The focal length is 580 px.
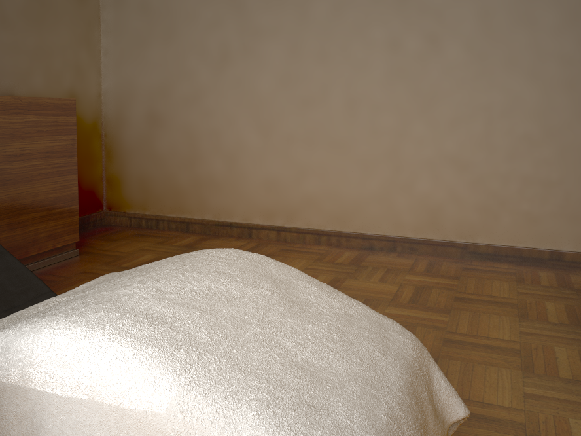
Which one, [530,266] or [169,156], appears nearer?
[530,266]

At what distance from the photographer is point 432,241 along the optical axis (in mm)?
3400

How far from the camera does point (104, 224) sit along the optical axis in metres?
4.16

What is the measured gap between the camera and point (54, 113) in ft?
9.86

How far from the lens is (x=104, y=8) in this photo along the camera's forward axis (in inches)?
153

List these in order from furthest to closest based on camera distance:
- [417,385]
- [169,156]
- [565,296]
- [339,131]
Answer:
[169,156]
[339,131]
[565,296]
[417,385]

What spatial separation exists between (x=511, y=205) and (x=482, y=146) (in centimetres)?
36

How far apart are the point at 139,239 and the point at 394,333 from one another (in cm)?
275

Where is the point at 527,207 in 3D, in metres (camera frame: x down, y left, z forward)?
(-0.06, -1.29, 3.20)

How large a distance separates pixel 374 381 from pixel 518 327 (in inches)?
59.0

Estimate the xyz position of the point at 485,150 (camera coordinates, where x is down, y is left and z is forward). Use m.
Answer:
(-0.37, -1.08, 3.21)

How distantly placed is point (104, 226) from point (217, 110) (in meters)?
1.20

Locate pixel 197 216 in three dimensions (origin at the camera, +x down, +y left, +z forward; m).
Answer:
(-0.01, 0.63, 3.91)

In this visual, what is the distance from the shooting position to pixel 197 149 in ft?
12.6

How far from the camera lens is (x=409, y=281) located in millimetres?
2913

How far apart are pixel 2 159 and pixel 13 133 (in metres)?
0.14

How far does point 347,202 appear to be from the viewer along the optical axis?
11.6 ft

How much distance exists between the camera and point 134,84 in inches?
154

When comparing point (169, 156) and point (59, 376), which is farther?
point (169, 156)

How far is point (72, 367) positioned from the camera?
0.88m

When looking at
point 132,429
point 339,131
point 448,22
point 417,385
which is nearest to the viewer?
point 132,429

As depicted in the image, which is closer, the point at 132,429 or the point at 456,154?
the point at 132,429

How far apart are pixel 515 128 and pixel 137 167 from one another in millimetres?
2458
